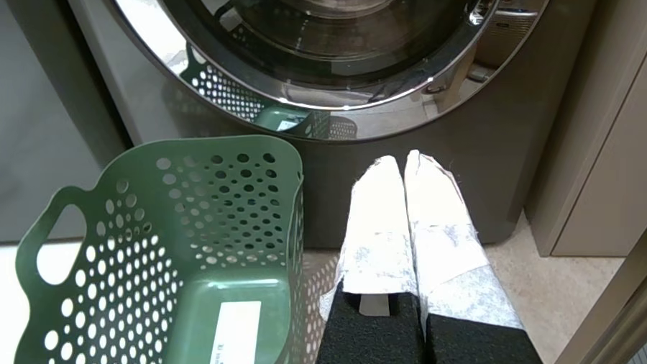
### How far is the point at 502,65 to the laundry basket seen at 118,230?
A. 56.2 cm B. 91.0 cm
A.

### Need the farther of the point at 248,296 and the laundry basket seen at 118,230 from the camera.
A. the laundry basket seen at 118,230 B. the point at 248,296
B.

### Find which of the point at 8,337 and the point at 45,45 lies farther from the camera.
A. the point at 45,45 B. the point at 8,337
B.

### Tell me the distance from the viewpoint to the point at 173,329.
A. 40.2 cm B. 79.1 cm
B.

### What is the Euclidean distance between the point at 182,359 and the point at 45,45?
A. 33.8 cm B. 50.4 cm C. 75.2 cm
B.

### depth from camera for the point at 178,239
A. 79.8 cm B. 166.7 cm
A.

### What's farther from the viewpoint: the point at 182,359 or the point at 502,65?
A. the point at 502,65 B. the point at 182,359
B.

